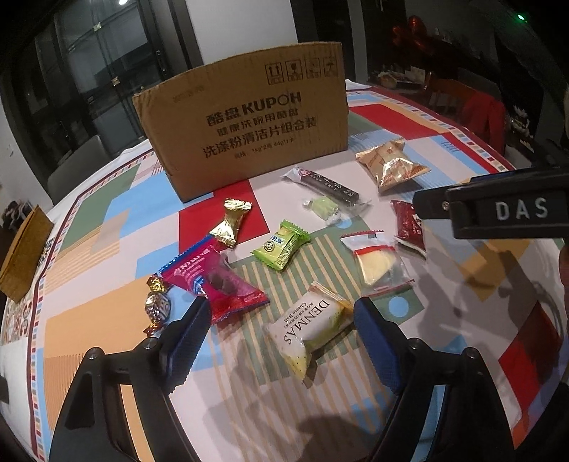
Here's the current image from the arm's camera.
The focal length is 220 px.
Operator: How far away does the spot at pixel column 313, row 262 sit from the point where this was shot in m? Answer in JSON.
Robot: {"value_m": 0.179}
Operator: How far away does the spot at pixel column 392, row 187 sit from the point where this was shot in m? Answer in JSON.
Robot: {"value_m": 0.219}
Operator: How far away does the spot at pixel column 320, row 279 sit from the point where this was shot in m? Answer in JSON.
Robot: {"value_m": 0.169}
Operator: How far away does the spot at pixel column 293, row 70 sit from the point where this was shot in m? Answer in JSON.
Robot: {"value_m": 0.175}
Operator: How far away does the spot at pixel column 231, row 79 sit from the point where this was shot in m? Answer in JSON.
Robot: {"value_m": 0.166}
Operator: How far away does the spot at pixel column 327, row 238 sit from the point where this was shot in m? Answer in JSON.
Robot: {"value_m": 0.191}
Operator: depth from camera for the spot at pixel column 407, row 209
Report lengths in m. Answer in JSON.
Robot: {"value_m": 0.174}
